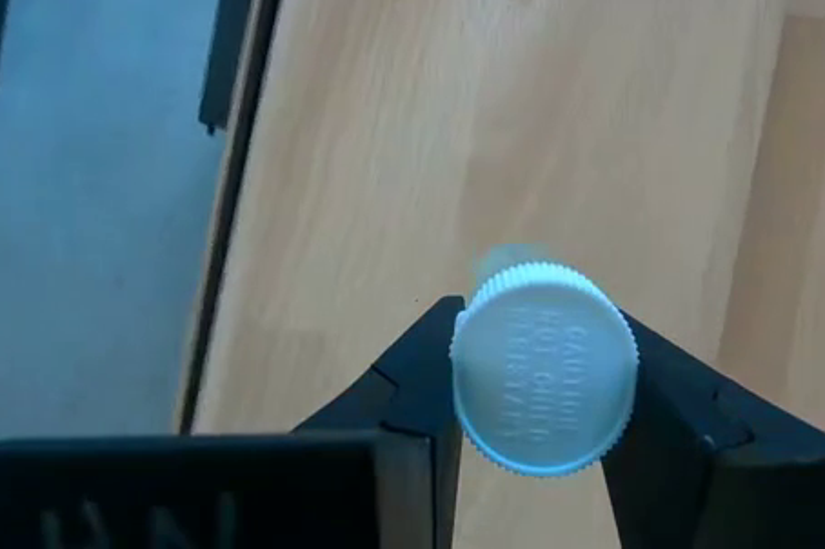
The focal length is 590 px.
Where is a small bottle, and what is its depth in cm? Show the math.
Pixel: (542, 339)
Opposite edges: (453, 360), (636, 360)
Apparent size = 636 - 453 = 183 px
Real size ≈ 2.4 cm
Depth = focal length · real size / apparent size = 590 · 2.4 / 183 = 7.7 cm
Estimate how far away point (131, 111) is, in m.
1.27
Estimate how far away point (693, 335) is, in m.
0.21
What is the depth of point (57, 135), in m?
1.31
